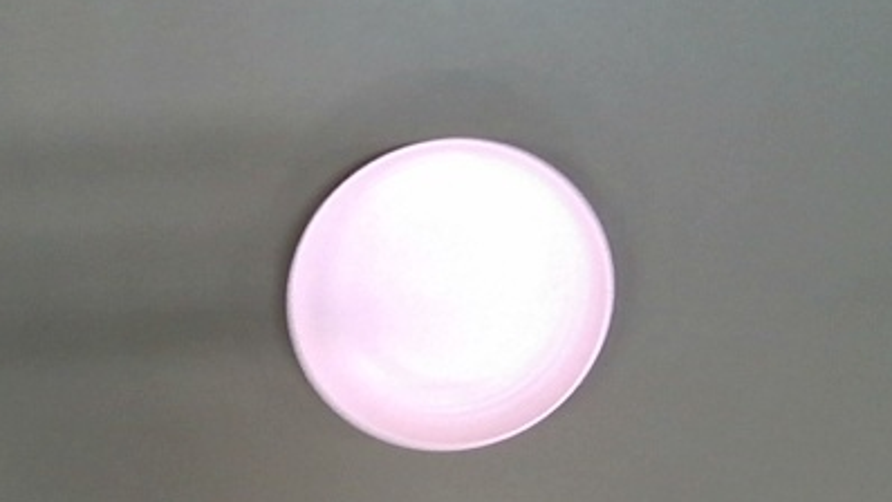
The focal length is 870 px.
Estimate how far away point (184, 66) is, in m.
0.504
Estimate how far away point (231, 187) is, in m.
0.525
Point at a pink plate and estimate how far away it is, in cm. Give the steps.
Pixel: (451, 274)
Edge pixels: (335, 409), (565, 179)
Span in the image = sqrt((565 - 335)**2 + (409 - 179)**2) = 325 px
Real span ~ 19.9 cm
Distance = focal length * real span / span in the image = 870 * 19.9 / 325 = 53.3 cm
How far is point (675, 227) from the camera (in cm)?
53.9
